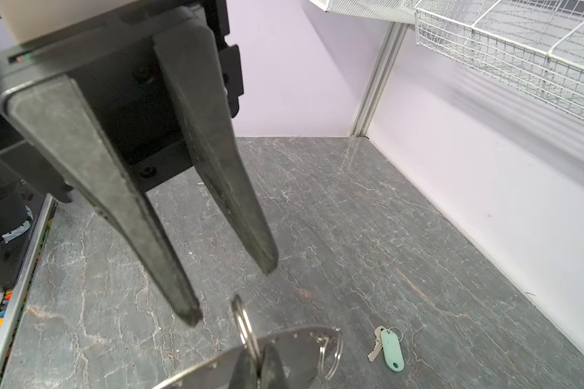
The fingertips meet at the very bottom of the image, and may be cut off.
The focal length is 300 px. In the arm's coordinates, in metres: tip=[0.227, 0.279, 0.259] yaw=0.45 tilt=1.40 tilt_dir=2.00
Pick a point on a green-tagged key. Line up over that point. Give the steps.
Green-tagged key: pixel (392, 355)
Where the gripper would land: (255, 368)
Offset right in the image ≈ 0.207 m
Offset up in the image ≈ 0.144 m
Image right, in the arm's axes = (cos(yaw), sin(yaw)) = (cos(0.45), sin(0.45)) = (0.900, 0.435)
Image up, in the arm's axes = (-sin(yaw), cos(yaw)) = (-0.435, 0.900)
Move = offset right × image right + offset up × image up = 0.207 × (0.900, 0.435) + 0.144 × (-0.435, 0.900) = (0.124, 0.220) m
Target = tip + move = (0.227, 0.279) + (0.124, 0.220) = (0.351, 0.499) m
Distance to move = √(0.124² + 0.220²) = 0.253 m
Lined up already (within 0.02 m)? 0.253 ≥ 0.02, so no
